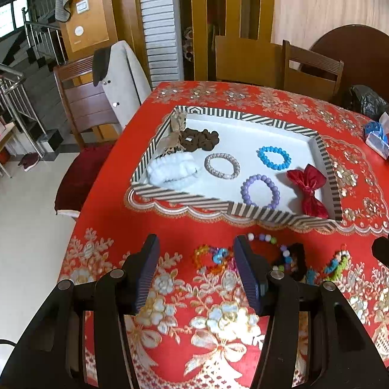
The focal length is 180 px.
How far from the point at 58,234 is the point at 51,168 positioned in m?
0.822

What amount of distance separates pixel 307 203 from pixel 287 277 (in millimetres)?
216

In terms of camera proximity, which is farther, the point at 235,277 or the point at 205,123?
the point at 205,123

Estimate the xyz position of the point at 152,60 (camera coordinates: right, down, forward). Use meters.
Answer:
(-0.249, -0.792, 0.856)

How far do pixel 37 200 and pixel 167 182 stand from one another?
167.3 centimetres

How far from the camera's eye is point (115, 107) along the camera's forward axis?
2.466ft

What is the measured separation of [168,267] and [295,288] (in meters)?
0.185

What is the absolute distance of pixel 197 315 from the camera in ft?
0.616

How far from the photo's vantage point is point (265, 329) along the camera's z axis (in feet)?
0.558

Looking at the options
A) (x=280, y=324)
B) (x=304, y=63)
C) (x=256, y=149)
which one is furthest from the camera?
(x=304, y=63)

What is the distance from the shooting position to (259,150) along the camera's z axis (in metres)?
0.338

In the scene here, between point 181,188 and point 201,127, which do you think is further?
point 201,127

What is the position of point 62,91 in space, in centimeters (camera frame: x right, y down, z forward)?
(-66.5, -52.2, 64.0)

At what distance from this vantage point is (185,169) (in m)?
0.273

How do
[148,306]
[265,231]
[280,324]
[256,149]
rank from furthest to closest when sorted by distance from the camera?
[256,149] > [265,231] > [148,306] > [280,324]

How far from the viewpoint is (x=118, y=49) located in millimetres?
557

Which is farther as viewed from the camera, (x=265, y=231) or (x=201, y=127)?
(x=201, y=127)

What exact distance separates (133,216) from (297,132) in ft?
1.213

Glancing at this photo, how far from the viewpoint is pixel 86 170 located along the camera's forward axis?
2.502ft

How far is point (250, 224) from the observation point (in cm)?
25.4

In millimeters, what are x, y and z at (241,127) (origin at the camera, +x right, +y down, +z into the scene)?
(104, -148, 378)

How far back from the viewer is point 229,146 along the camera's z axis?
0.342 m

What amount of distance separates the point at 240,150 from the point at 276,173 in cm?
7.9
